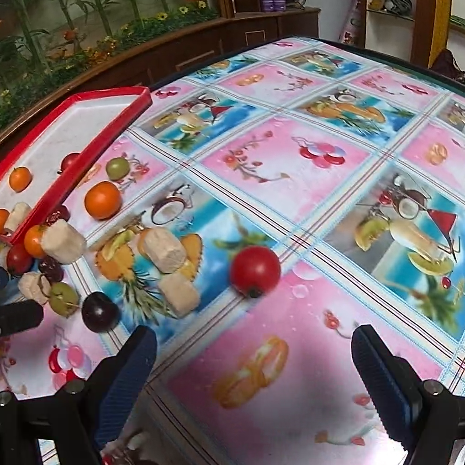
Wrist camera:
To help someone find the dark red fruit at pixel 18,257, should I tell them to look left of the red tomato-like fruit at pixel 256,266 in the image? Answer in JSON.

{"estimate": "yes"}

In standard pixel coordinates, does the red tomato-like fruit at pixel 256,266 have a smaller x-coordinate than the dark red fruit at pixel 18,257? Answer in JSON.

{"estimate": "no"}

